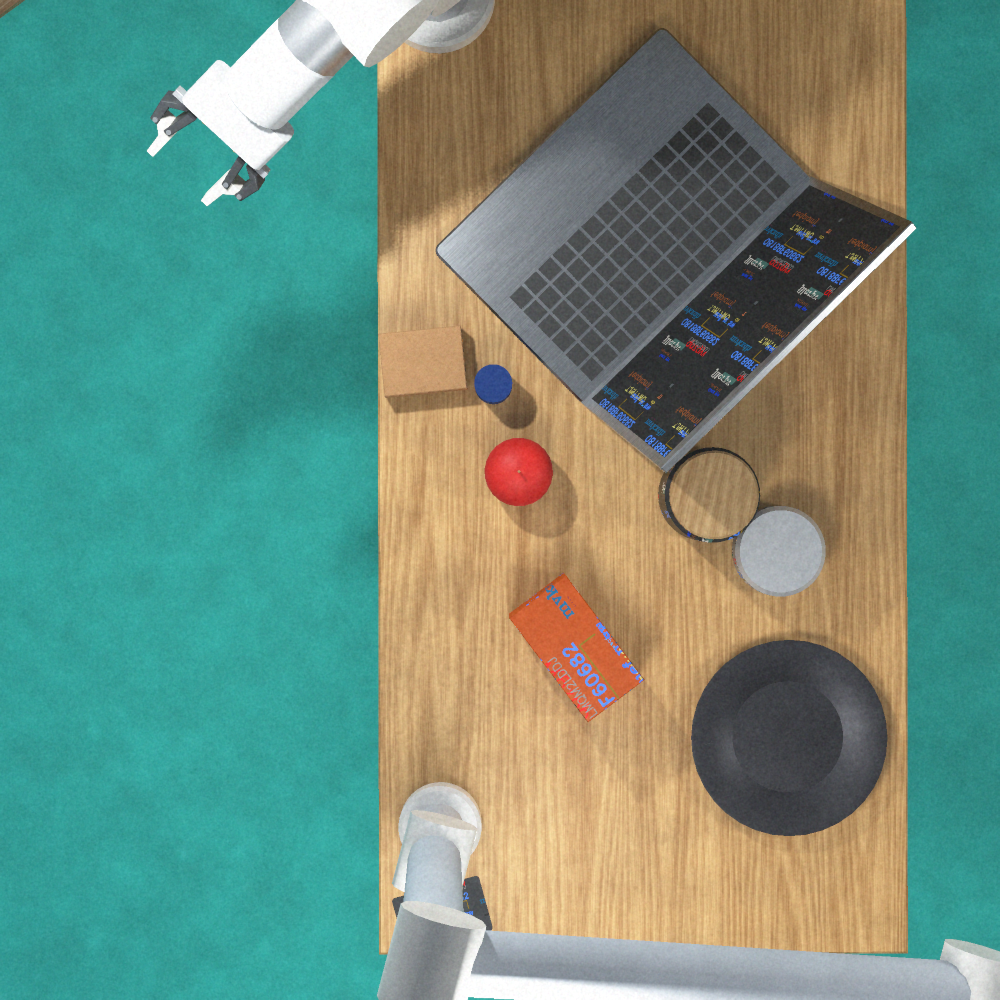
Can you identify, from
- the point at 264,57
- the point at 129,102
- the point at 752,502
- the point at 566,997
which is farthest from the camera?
the point at 129,102

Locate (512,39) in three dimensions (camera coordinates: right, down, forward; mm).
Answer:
(12, -438, 1996)

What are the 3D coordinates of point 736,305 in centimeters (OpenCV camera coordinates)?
(21.6, -17.8, 191.7)

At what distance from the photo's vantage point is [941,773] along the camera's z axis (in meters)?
2.84

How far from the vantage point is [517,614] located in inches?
75.84

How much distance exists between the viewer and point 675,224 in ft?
6.51

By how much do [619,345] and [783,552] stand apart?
0.25m

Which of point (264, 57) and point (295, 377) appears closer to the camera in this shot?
point (264, 57)

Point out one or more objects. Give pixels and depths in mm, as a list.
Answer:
- jar (709, 495): 1889 mm
- box (422, 361): 1967 mm

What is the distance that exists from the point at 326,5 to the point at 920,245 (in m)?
1.39

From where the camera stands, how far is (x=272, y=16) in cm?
283.5

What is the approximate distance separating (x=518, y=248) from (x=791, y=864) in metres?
0.64

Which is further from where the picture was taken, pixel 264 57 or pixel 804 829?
pixel 804 829

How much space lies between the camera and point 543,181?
1.98 metres

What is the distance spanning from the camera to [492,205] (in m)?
1.98

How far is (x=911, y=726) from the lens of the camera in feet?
9.30

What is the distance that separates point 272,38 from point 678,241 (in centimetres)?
47.9

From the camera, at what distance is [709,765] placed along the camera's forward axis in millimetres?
1984
